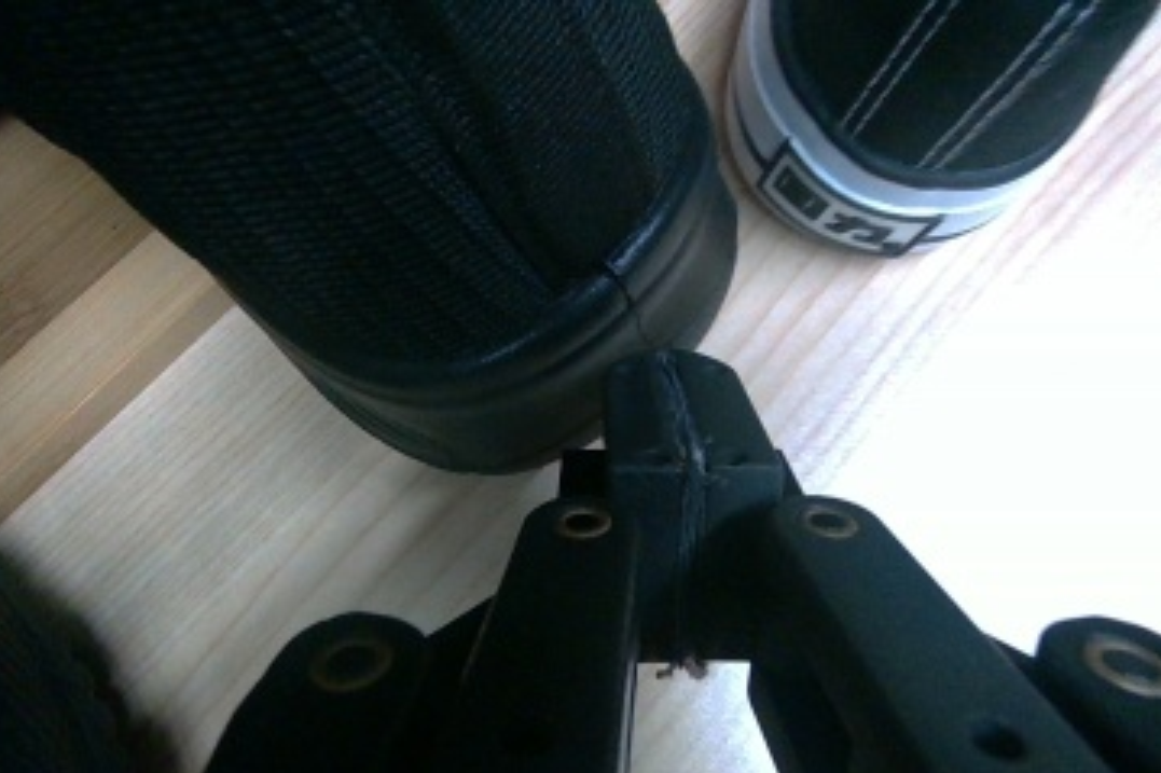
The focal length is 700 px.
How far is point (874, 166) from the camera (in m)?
0.121
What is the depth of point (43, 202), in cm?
16.2
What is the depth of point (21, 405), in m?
0.144
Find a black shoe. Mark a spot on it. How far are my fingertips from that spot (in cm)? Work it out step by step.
Where the fingertips would meet: at (658, 435), depth ≈ 11.4 cm
Black shoe: at (903, 101), depth ≈ 11.0 cm
Ahead = object depth - fingertip depth = 11.0 - 11.4 = -0.4 cm
Right of the fingertips ≈ 3.8 cm
Down from the fingertips ≈ -5.3 cm
Distance = √(ahead² + right² + down²) = √((-0.4)² + 3.8² + (-5.3)²) = 6.5 cm
